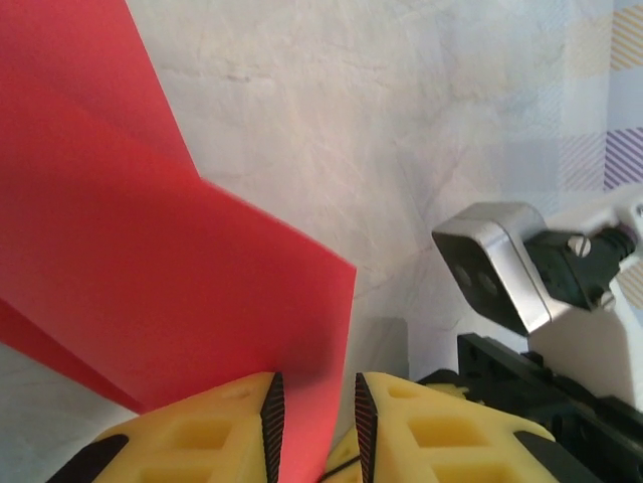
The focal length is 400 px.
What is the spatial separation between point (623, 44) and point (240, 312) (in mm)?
669

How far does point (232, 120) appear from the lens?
11.2cm

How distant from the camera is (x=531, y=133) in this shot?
0.995 ft

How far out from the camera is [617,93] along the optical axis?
0.534 meters

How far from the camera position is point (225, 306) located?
10.8 cm

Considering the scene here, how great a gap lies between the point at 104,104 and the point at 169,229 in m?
0.031

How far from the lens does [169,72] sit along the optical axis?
3.84 inches

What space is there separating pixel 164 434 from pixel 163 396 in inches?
1.51

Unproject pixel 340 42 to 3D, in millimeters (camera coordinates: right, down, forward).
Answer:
(9, -72, 142)

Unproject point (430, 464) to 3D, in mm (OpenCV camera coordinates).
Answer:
(16, 31, 55)

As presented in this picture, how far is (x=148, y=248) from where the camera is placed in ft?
0.306

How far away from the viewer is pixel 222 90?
109mm

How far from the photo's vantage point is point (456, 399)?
0.073 metres

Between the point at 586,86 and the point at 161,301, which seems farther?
the point at 586,86

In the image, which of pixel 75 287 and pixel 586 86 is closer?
pixel 75 287

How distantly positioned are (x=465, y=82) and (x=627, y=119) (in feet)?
1.539

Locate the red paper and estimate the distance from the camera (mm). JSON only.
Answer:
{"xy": [151, 252], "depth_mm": 94}

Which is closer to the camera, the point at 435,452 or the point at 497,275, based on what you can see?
the point at 435,452
